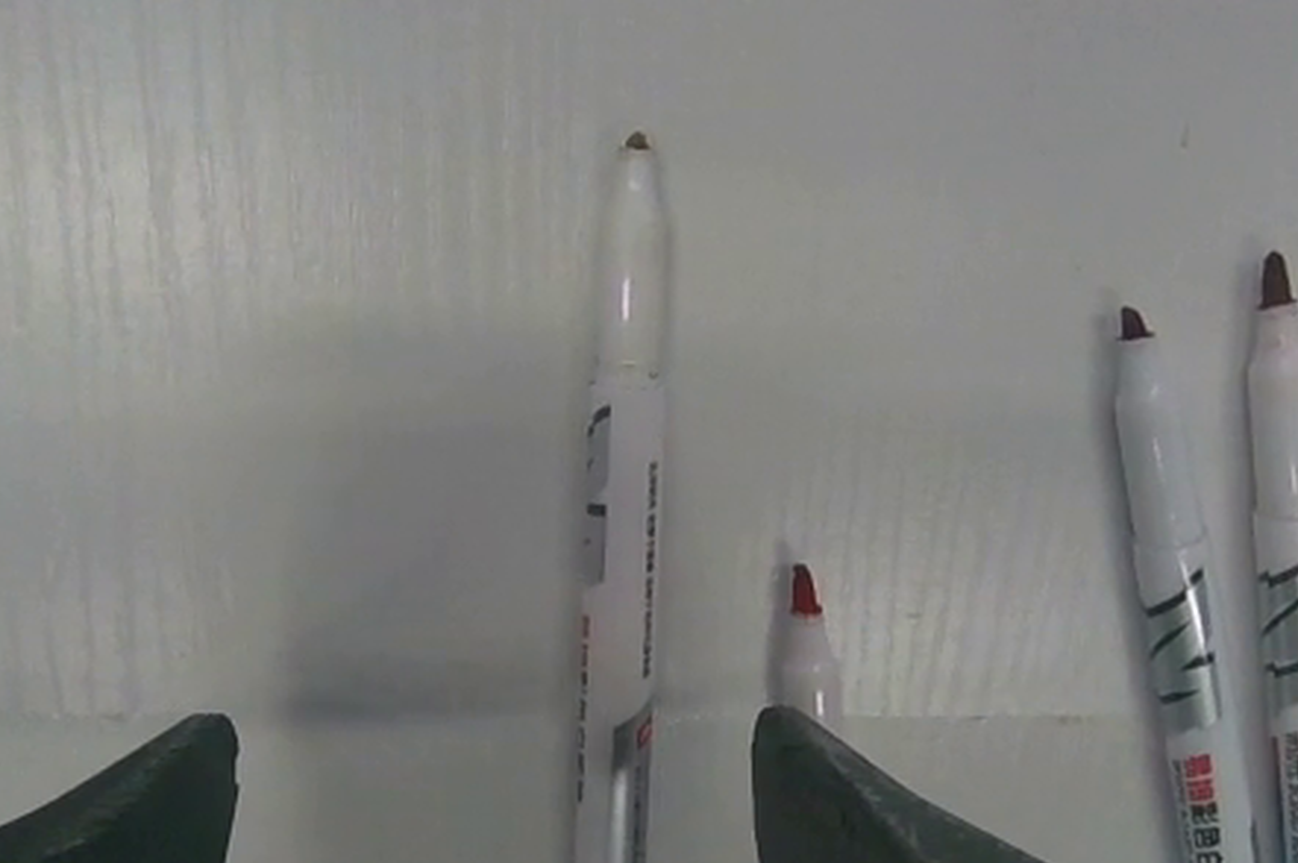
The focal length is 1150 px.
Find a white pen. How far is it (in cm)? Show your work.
Position in the image: (635, 250)
Opposite edges: (584, 577), (657, 579)
Apparent size = √((657 − 584)² + (579 − 577)²) = 73 px
Real size ≈ 1.0 cm
Depth = focal length × real size / apparent size = 1150 × 1.0 / 73 = 15.8 cm
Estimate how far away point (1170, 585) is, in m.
0.157
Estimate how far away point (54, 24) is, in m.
0.137
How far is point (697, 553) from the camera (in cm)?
16.0
